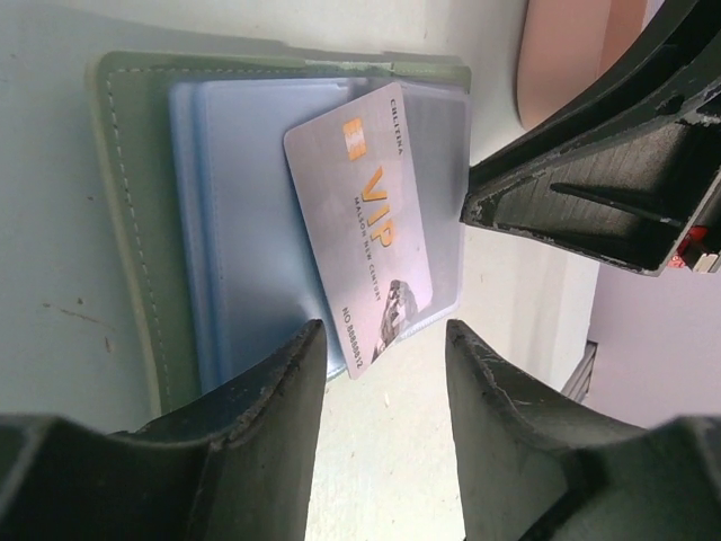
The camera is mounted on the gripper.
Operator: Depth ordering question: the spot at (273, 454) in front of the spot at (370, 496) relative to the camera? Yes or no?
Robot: Yes
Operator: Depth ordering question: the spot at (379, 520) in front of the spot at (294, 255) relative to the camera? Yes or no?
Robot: No
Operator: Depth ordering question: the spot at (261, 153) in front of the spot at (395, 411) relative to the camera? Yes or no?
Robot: Yes
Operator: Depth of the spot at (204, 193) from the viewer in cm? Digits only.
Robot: 10.7
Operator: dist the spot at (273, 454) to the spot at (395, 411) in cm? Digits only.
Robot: 15.1
